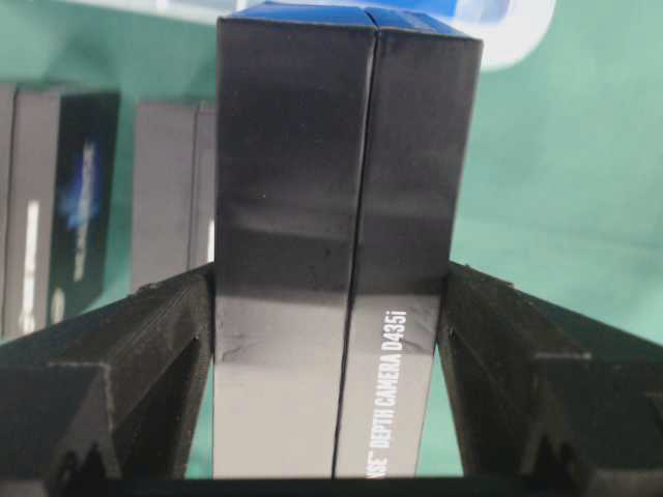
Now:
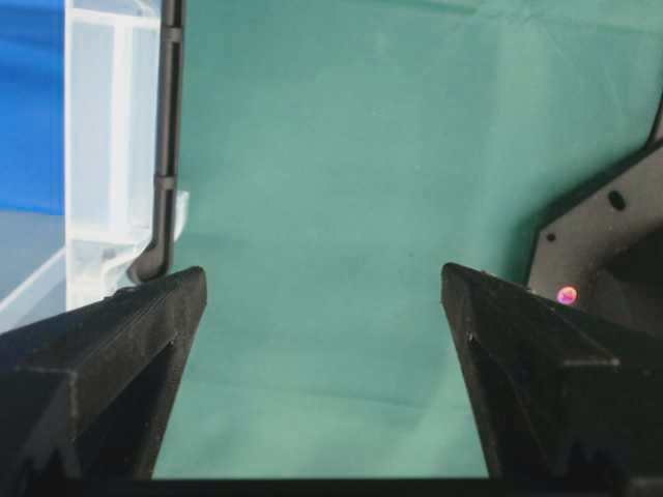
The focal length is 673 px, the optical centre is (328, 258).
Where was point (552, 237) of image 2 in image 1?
out of view
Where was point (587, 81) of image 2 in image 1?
out of view
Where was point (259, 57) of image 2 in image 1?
out of view
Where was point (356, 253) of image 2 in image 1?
[637, 86]
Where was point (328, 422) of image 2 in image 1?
[581, 270]
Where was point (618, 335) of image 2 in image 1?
on the gripper
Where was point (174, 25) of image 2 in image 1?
out of view
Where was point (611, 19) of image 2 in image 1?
out of view
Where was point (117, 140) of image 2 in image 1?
out of view
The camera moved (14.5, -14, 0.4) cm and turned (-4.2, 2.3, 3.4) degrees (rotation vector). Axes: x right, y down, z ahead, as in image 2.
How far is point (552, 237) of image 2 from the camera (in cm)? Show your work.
In image 1: out of view, so can't triangulate
Depth ≈ 37.6 cm
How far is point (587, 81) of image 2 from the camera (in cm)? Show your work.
In image 1: out of view, so can't triangulate
Depth ≈ 36.1 cm
